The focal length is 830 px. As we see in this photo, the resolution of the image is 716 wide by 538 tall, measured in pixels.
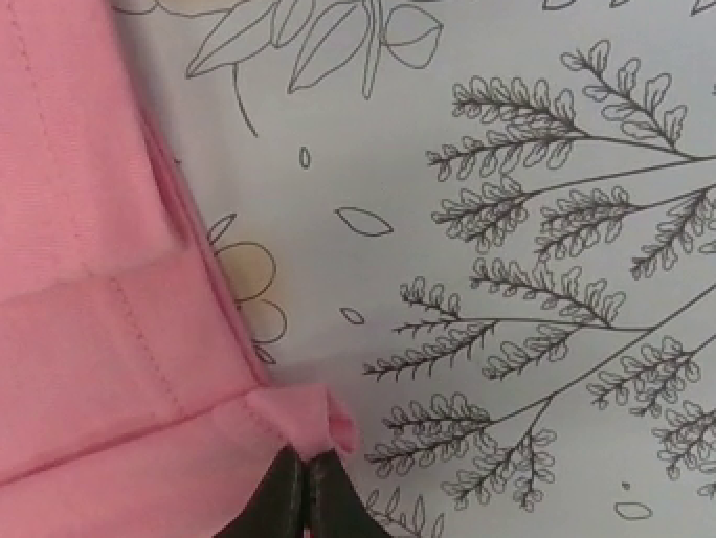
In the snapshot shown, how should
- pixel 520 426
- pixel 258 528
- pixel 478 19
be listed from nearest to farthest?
pixel 258 528 → pixel 478 19 → pixel 520 426

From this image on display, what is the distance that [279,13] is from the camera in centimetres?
13.6

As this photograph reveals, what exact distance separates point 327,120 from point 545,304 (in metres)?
0.049

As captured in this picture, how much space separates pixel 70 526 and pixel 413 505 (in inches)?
2.93

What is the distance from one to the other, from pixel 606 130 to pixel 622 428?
54 mm

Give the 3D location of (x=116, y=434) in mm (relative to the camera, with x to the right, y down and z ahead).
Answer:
(-49, 34, 162)

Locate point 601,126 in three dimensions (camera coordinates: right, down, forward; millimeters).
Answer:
(39, -22, 137)

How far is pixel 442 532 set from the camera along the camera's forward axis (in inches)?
6.39

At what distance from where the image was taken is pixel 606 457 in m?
0.154

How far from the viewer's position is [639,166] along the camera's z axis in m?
0.138

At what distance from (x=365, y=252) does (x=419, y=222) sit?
0.035 feet

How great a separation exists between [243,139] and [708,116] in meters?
0.075

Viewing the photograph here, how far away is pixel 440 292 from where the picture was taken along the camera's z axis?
5.80 inches

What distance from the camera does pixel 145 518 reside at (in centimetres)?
16.6

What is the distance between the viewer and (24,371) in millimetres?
158

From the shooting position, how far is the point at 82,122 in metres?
0.141

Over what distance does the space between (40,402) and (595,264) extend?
0.109 metres

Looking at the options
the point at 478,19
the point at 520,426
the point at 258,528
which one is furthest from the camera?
the point at 520,426

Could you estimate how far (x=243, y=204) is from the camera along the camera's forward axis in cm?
14.6

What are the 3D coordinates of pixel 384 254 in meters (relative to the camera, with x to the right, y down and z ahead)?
(0.004, -0.002, 0.146)

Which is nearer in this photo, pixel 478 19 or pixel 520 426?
pixel 478 19

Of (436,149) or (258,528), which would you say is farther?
(436,149)

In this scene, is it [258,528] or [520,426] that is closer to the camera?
[258,528]
